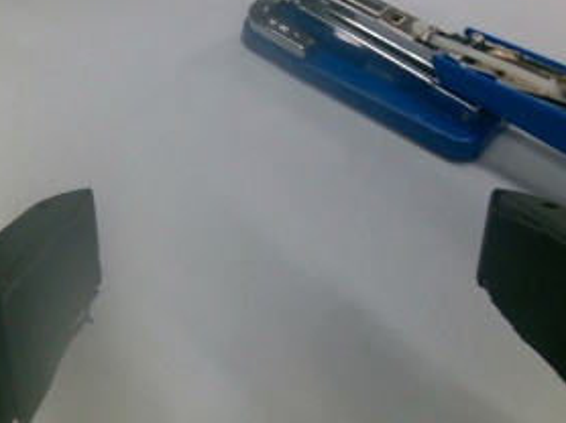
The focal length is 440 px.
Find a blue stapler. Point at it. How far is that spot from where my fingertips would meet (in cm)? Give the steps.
Where the fingertips would meet: at (282, 204), depth ≈ 11.2 cm
Blue stapler: at (444, 84), depth ≈ 17.2 cm
Forward = object depth − fingertip depth = 17.2 − 11.2 = 6.0 cm
Right of the fingertips ≈ 6.8 cm
Down from the fingertips ≈ -4.3 cm
Distance = √(forward² + right² + down²) = √(6.0² + 6.8² + (-4.3)²) = 10.0 cm
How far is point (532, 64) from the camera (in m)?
0.159
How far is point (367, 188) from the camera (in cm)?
17.3
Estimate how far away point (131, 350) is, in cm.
14.6
